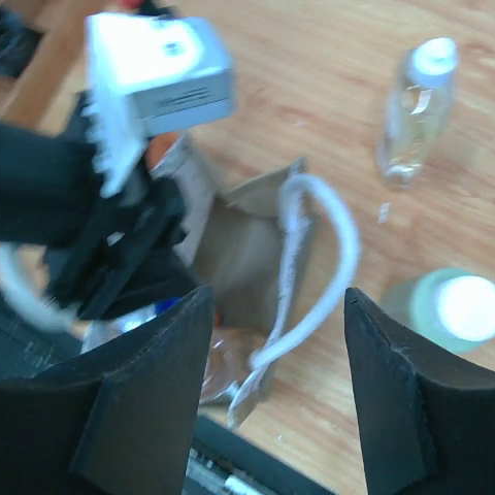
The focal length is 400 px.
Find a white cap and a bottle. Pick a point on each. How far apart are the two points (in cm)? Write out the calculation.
White cap: pixel (473, 308), depth: about 27.3 cm
Bottle: pixel (423, 95), depth: about 32.8 cm
Gap across the image: about 16.8 cm
Depth gap = 32.8 - 27.3 = 5.5 cm
Straight-line distance = sqrt(gap across the image^2 + depth gap^2) = sqrt(16.8^2 + 5.5^2) = 17.7 cm
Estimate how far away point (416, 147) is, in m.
0.372
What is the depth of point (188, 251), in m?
0.463
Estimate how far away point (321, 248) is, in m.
0.468
